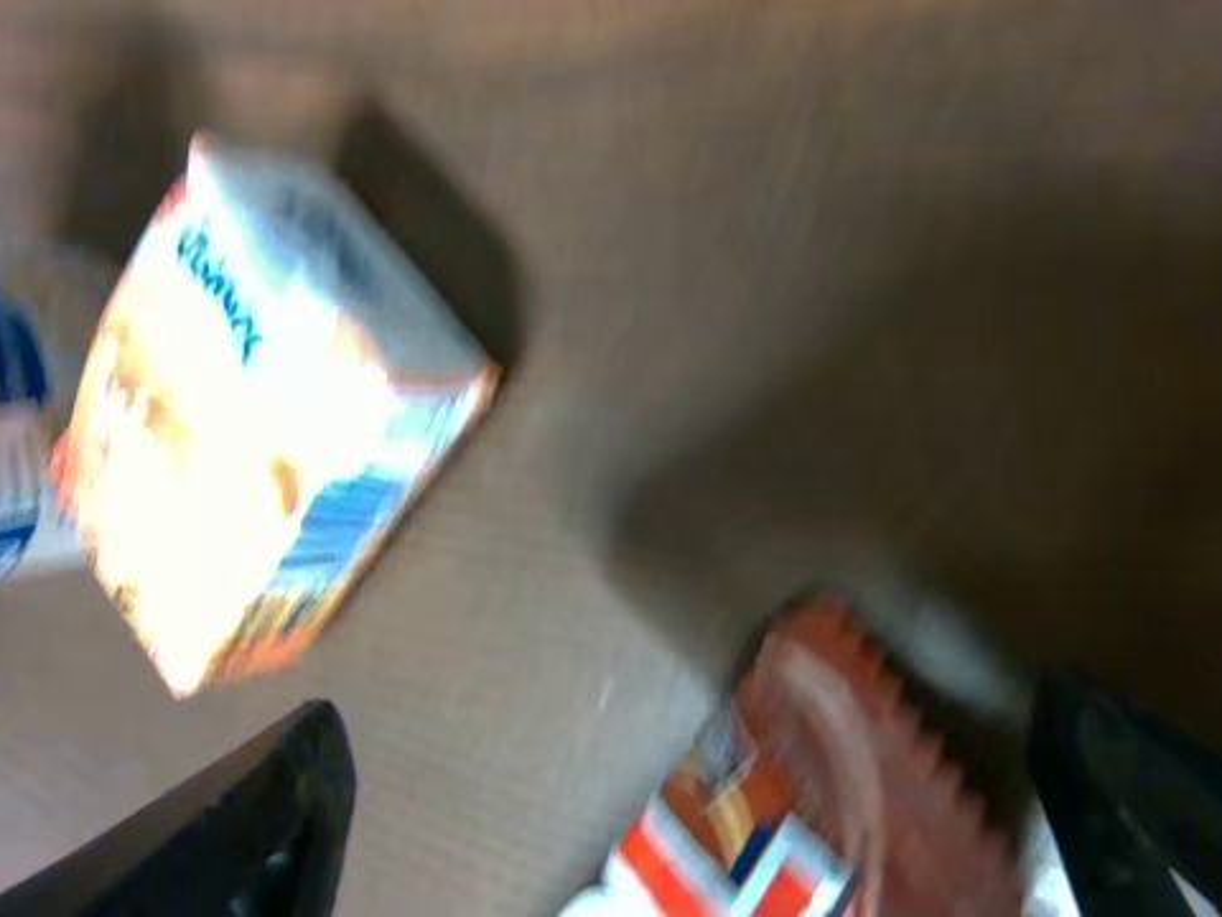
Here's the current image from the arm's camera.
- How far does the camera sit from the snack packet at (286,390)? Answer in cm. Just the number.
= 10.7
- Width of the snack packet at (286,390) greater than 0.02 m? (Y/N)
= Y
